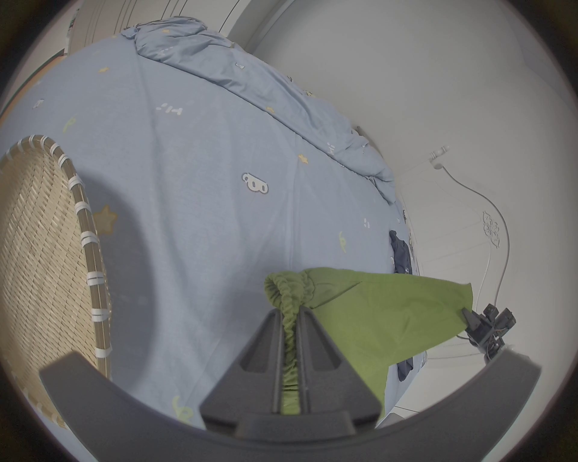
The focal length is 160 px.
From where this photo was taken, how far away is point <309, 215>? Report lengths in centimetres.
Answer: 32.6 centimeters
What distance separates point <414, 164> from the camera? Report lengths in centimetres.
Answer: 102.9 centimeters
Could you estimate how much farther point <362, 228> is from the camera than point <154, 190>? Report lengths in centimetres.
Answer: 30.8 centimeters
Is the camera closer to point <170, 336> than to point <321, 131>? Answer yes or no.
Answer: yes
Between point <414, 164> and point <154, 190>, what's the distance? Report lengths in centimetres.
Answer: 158.5 centimeters
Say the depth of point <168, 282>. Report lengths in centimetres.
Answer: 14.1 centimeters
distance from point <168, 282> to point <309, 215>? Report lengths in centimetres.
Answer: 27.1 centimeters
